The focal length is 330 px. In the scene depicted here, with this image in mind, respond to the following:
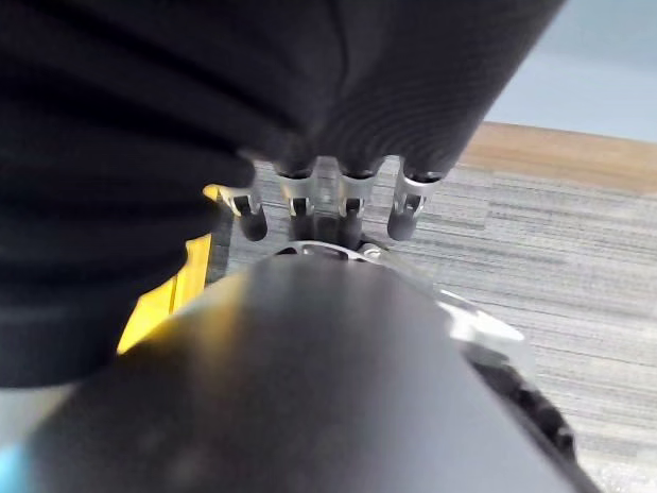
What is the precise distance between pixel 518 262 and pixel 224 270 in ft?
1.855

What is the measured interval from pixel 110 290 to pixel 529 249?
73.1cm

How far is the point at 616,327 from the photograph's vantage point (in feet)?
2.127

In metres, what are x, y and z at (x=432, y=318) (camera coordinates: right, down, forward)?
(0.029, 0.020, 0.093)

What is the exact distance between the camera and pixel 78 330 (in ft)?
0.194

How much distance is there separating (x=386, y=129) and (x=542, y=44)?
17.76 inches

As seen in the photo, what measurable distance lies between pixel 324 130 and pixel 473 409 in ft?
0.232

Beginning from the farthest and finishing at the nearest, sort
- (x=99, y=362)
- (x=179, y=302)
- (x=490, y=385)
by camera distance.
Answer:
(x=179, y=302), (x=490, y=385), (x=99, y=362)

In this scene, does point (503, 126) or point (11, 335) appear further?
point (503, 126)

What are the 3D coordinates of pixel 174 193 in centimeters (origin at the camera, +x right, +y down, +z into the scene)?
(-3.0, -1.0, 6.5)

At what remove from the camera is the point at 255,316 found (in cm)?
7.3

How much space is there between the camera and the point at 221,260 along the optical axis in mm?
641

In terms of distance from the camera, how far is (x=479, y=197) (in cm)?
66.3

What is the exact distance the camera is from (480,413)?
0.063m

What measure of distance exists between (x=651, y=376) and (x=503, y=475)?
85.8 centimetres

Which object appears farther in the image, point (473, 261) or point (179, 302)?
point (473, 261)

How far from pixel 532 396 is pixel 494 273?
578 mm

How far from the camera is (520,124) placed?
1.792ft

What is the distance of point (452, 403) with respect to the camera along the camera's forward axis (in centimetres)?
6.3

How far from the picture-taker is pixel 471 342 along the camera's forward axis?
15.4cm

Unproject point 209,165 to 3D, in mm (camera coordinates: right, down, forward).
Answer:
(-24, -16, 67)

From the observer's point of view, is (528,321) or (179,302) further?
(528,321)

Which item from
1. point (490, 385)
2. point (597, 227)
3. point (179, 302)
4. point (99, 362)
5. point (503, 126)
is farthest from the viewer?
point (597, 227)
